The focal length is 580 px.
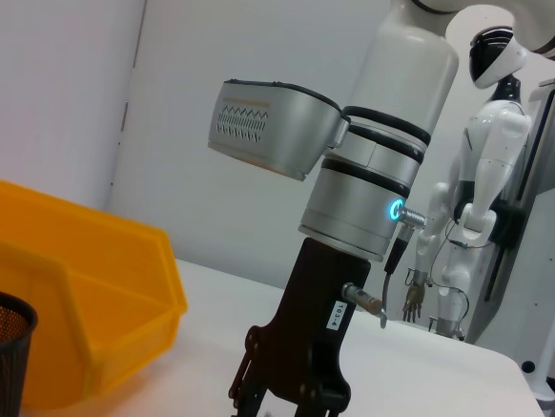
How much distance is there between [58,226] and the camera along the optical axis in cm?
52.6

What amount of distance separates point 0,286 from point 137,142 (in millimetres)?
494

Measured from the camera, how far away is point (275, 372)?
13.91 inches

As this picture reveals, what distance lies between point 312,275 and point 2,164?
0.41 metres

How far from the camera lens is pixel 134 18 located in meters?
0.82

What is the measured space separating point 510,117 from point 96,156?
1382 mm

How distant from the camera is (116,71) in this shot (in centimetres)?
81.0

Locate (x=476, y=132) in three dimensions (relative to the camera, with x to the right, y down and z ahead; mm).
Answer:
(656, -252, 1932)

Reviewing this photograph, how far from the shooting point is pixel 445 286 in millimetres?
1835

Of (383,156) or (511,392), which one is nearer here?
(383,156)

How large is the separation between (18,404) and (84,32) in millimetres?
492

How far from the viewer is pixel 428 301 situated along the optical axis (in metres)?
2.40

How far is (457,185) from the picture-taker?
2021mm

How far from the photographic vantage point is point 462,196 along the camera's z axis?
195.0cm

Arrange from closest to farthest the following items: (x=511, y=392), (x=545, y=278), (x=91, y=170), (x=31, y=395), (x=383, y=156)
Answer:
(x=383, y=156) < (x=31, y=395) < (x=511, y=392) < (x=91, y=170) < (x=545, y=278)

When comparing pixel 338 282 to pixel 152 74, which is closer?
pixel 338 282

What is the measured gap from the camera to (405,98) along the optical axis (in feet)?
1.13

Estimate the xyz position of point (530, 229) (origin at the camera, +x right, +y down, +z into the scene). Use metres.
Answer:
(0.824, 0.069, 1.906)

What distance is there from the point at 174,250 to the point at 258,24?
1.161ft

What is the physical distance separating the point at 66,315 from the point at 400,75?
0.858 feet

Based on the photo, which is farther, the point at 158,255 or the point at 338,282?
the point at 158,255

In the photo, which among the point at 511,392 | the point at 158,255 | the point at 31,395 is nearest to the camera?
the point at 31,395

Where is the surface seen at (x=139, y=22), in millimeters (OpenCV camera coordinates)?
(-198, -268, 845)
